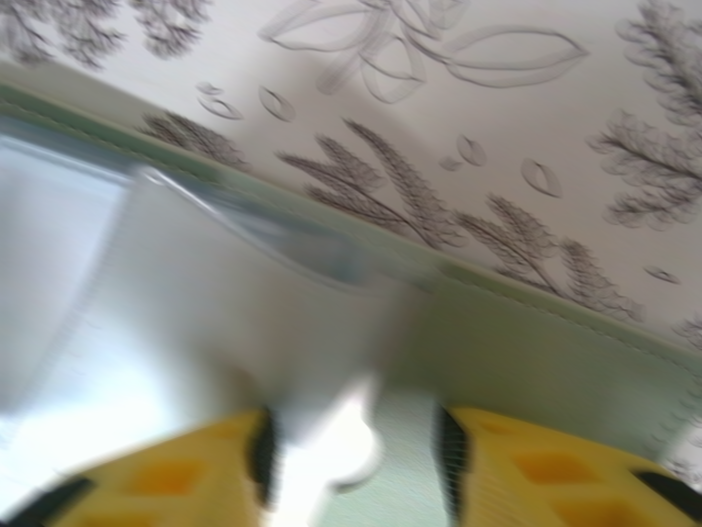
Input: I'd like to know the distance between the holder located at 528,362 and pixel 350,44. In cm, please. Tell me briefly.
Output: Straight-line distance, the holder located at 528,362 to pixel 350,44: 6.8 cm.
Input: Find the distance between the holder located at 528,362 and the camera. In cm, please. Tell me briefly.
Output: The holder located at 528,362 sits 8.6 cm from the camera.
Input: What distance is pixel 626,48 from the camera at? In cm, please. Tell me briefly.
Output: Pixel 626,48 lies at roughly 6.5 cm from the camera.
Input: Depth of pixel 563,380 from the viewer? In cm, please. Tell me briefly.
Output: From where the picture was taken, pixel 563,380 is about 8.7 cm away.
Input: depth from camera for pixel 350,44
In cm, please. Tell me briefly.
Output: Pixel 350,44 sits 6.9 cm from the camera.
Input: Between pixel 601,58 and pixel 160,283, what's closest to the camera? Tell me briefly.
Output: Of pixel 601,58 and pixel 160,283, the shallower in depth is pixel 601,58.
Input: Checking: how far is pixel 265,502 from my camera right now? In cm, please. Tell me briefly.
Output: Looking through the camera, pixel 265,502 is about 8.2 cm away.
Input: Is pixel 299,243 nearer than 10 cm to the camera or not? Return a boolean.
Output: True
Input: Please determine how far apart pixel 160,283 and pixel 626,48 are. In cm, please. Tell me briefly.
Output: Pixel 160,283 and pixel 626,48 sit about 9.2 cm from each other.
